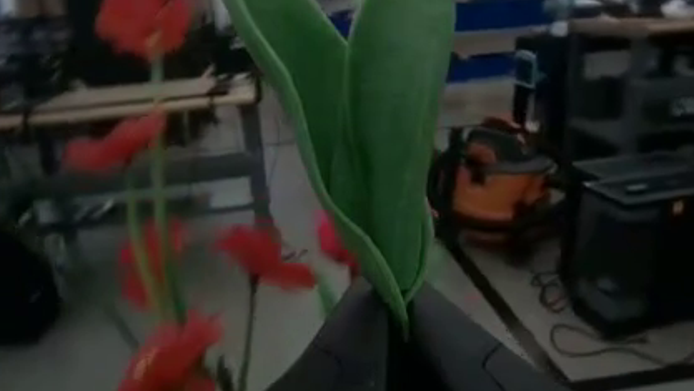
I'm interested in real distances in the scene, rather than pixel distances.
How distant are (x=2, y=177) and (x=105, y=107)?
0.590 m

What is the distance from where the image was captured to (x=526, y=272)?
8.047ft

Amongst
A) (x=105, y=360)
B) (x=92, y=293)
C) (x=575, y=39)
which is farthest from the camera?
(x=575, y=39)

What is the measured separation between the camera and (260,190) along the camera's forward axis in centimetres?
259.6

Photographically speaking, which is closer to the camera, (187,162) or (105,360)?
(105,360)

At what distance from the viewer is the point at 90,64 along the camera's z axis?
276.5cm

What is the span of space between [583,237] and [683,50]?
1.589m

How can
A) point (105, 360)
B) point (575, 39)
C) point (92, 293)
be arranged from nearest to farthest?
point (105, 360) → point (92, 293) → point (575, 39)

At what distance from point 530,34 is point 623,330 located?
2.224 m

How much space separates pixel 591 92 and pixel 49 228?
3134 mm

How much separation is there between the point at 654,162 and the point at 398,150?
239.5 centimetres

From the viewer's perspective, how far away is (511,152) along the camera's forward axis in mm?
2531

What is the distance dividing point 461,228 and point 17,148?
2.120m

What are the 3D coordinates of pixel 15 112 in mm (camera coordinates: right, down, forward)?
(-1473, -369, 2367)

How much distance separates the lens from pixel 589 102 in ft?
10.968

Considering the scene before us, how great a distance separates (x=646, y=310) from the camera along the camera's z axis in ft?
6.357

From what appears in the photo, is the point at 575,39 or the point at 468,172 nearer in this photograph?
the point at 468,172

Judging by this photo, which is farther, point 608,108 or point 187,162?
point 608,108

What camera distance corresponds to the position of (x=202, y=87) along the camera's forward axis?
2.535 metres

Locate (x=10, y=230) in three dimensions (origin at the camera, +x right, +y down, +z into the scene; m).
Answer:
(-1.303, 0.136, 2.054)

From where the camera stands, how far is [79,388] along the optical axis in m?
1.865

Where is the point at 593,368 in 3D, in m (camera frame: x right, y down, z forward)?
(0.826, 0.582, 1.808)

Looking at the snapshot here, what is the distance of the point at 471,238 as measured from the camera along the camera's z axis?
2720 millimetres
